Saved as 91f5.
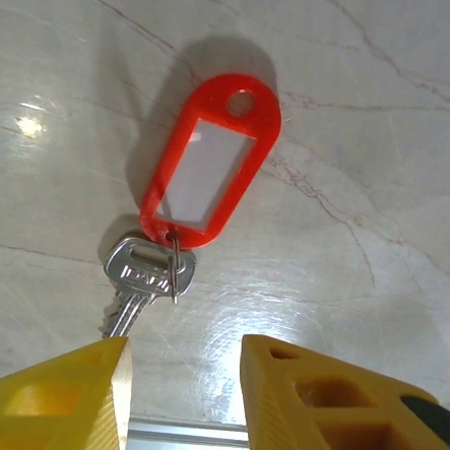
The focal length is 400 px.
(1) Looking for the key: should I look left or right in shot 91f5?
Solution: left
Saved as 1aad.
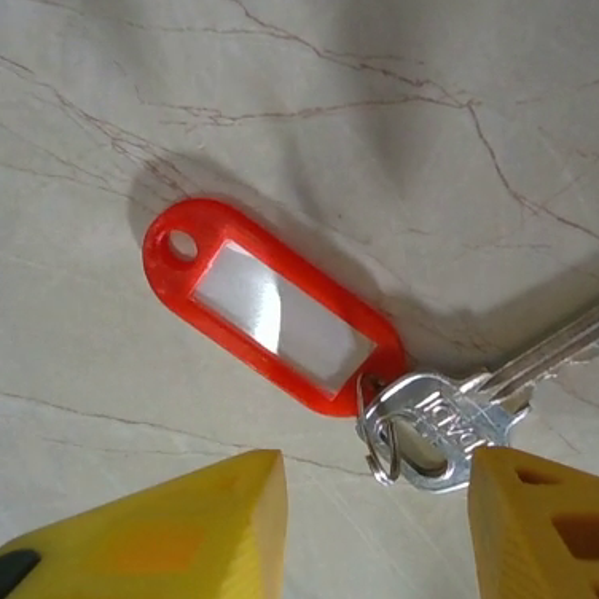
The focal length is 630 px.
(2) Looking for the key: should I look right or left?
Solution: right
